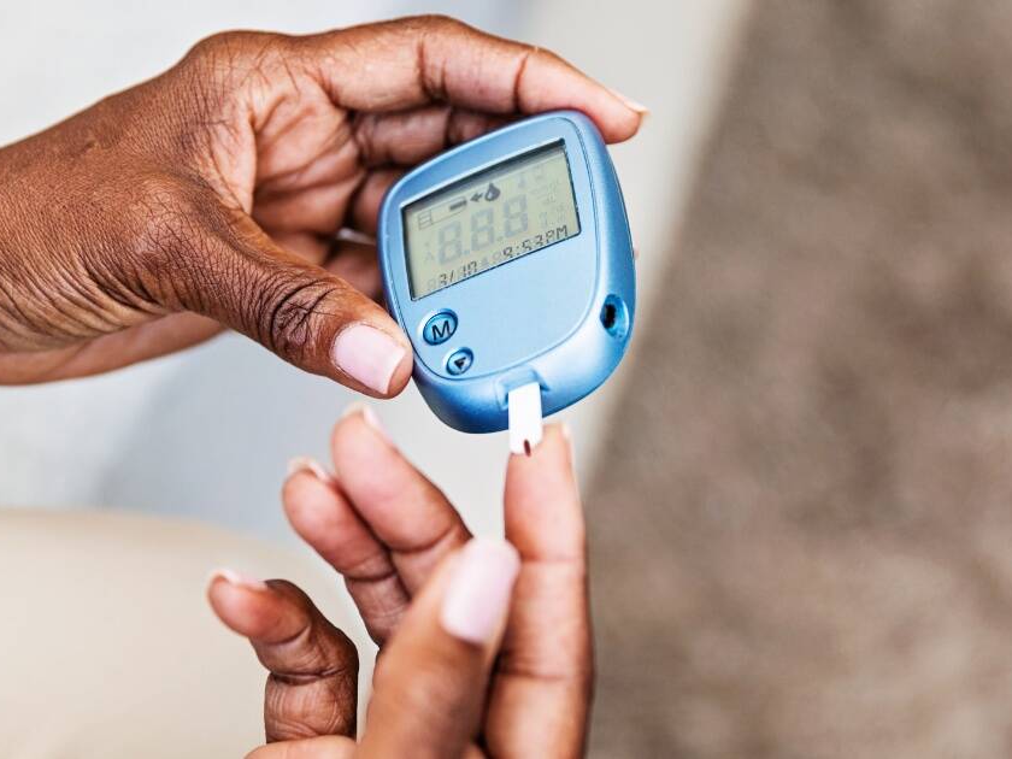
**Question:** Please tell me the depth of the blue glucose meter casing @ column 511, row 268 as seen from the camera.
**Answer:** It's roughly 417 mm from the lens.

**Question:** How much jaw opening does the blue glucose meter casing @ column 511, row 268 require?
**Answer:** Just about 61 mm.

